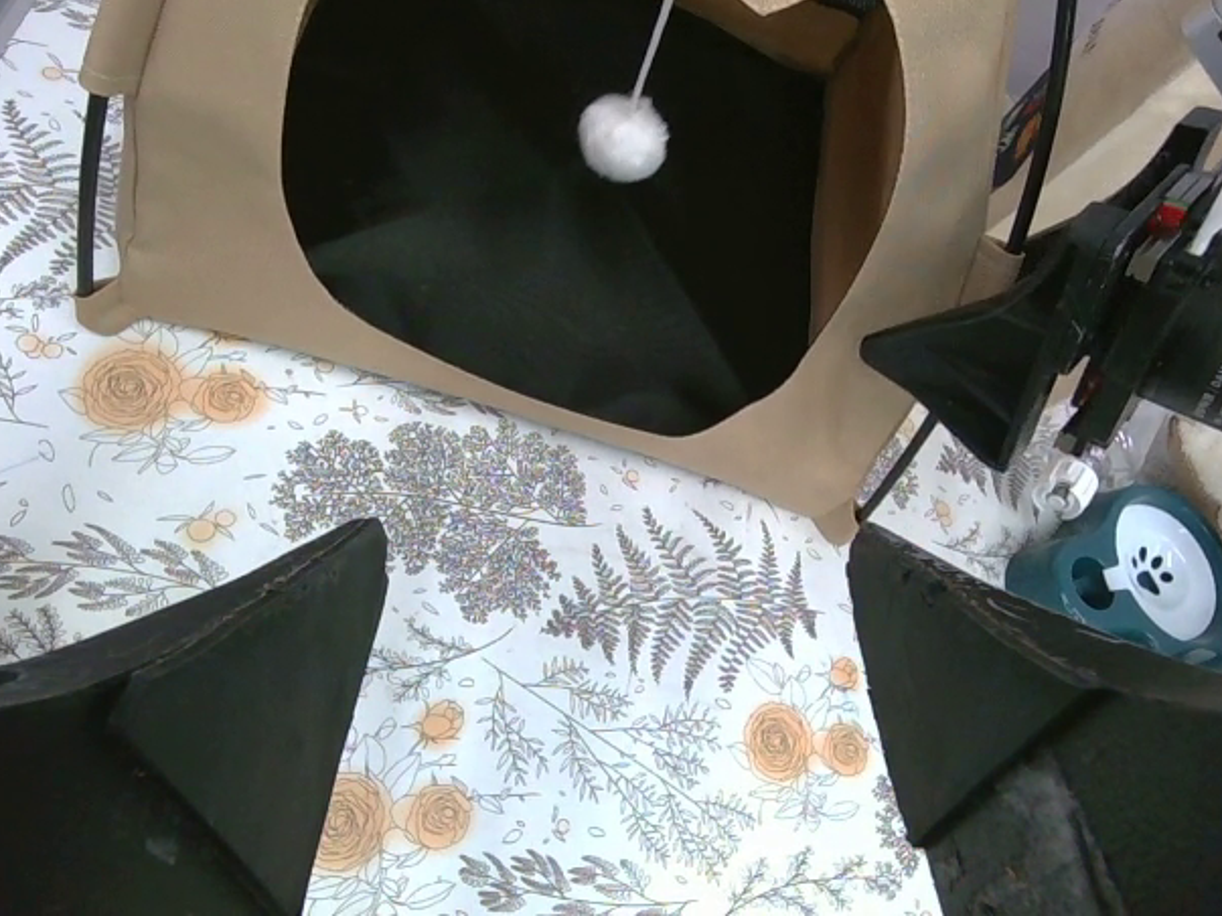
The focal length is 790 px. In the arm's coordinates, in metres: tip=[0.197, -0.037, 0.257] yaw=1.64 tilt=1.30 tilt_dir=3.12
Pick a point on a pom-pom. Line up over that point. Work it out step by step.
Pom-pom: at (623, 130)
Going straight down, the gripper lands at: (442, 682)
Offset right in the picture ≈ 0.041 m
Offset up in the picture ≈ 0.230 m
Picture right, in the arm's axes = (cos(yaw), sin(yaw)) = (cos(1.64), sin(1.64)) = (-0.069, 0.998)
Picture up, in the arm's axes = (-sin(yaw), cos(yaw)) = (-0.998, -0.069)
Move = offset right · picture right + offset up · picture up = 0.041 · (-0.069, 0.998) + 0.230 · (-0.998, -0.069) = (-0.232, 0.025) m
Goal = tip + move = (0.197, -0.037) + (-0.232, 0.025) = (-0.035, -0.012) m
Length of the move = √((-0.232)² + 0.025²) = 0.233 m
Lined up already (within 0.02 m)? 0.233 ≥ 0.02, so no
